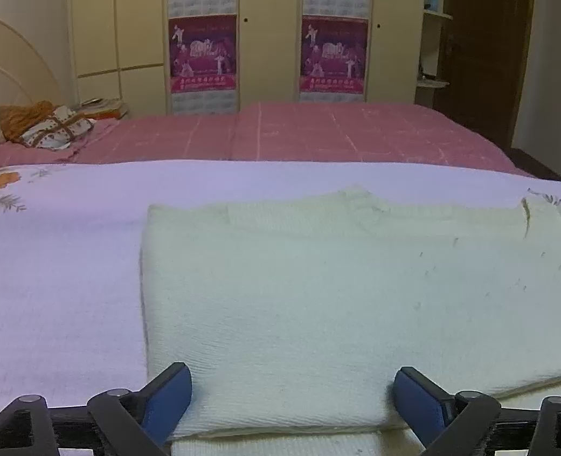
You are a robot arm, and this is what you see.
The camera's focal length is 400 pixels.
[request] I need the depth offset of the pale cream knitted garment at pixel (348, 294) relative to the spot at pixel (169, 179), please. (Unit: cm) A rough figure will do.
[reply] approx. -12 centimeters
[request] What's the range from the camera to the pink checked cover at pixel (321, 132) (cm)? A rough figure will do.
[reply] approx. 143 centimeters
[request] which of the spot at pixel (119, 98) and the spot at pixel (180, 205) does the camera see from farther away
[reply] the spot at pixel (119, 98)
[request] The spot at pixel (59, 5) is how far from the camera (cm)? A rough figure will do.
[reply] approx. 186 centimeters
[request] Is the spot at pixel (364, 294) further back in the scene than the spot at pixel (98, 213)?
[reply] no
